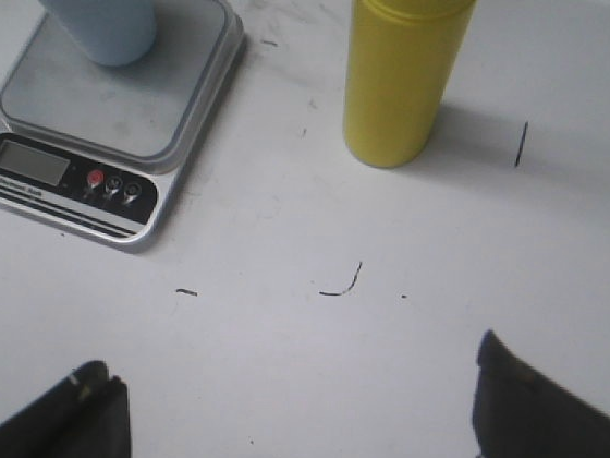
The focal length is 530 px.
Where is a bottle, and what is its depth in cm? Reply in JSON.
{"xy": [404, 40], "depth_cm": 26.7}
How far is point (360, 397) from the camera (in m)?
0.336
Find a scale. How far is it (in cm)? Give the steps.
Position in the image: (87, 144)
Edges: (17, 58), (196, 141)
Size in the image = √((196 - 17)² + (141 - 58)²) = 197 px
Physical size ≈ 14.8 cm
Depth = focal length · physical size / size in the image = 530 · 14.8 / 197 = 39.8 cm
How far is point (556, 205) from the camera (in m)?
0.375
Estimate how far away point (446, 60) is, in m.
0.293
